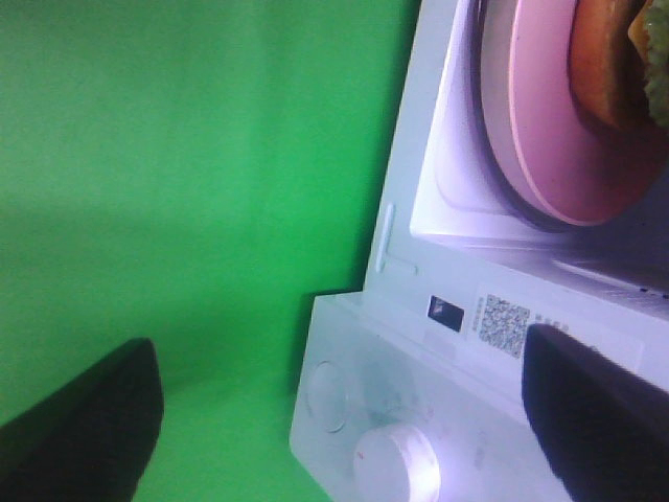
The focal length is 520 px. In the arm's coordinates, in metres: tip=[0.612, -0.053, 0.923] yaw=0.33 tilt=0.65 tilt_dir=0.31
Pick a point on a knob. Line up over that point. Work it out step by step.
Knob: at (396, 460)
Going straight down, the gripper lands at: (119, 200)
Offset right in the picture ≈ 0.061 m
Offset up in the picture ≈ -0.093 m
Picture right, in the arm's axes = (cos(yaw), sin(yaw)) = (cos(0.33), sin(0.33)) = (0.946, 0.324)
Picture up, in the arm's axes = (-sin(yaw), cos(yaw)) = (-0.324, 0.946)
Move = offset right × picture right + offset up × picture up = 0.061 × (0.946, 0.324) + (-0.093) × (-0.324, 0.946) = (0.088, -0.068) m
Goal = tip + move = (0.612, -0.053) + (0.088, -0.068) = (0.700, -0.121) m
Distance to move = √(0.088² + (-0.068)²) = 0.111 m
Lined up to begin with (within 0.02 m)? 0.111 ≥ 0.02, so no
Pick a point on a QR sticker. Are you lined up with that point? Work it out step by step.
QR sticker: at (507, 325)
Going straight down, the gripper lands at: (119, 200)
Offset right in the picture ≈ 0.094 m
Offset up in the picture ≈ -0.031 m
Picture right, in the arm's axes = (cos(yaw), sin(yaw)) = (cos(0.33), sin(0.33)) = (0.946, 0.324)
Picture up, in the arm's axes = (-sin(yaw), cos(yaw)) = (-0.324, 0.946)
Move = offset right × picture right + offset up × picture up = 0.094 × (0.946, 0.324) + (-0.031) × (-0.324, 0.946) = (0.099, 0.001) m
Goal = tip + move = (0.612, -0.053) + (0.099, 0.001) = (0.711, -0.052) m
Distance to move = √(0.099² + 0.001²) = 0.099 m
Lined up (within 0.02 m)? 0.099 ≥ 0.02, so no
